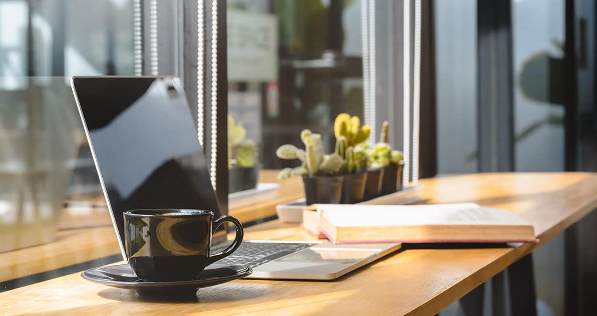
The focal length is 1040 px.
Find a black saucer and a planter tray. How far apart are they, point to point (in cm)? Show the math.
Black saucer: at (164, 287), depth ≈ 90.9 cm
Planter tray: at (392, 198), depth ≈ 156.0 cm
Difference in the image plane ≈ 26.4 cm
Depth difference = 156.0 - 90.9 = 65.1 cm
Distance = sqrt(difference in the image plane^2 + depth difference^2) = sqrt(26.4^2 + 65.1^2) = 70.2 cm
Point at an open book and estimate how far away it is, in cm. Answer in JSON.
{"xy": [419, 223], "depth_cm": 116.8}
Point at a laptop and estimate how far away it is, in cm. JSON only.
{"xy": [181, 174], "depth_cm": 112.9}
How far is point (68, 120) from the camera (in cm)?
111.0
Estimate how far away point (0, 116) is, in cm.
103.5
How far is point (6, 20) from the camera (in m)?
1.036
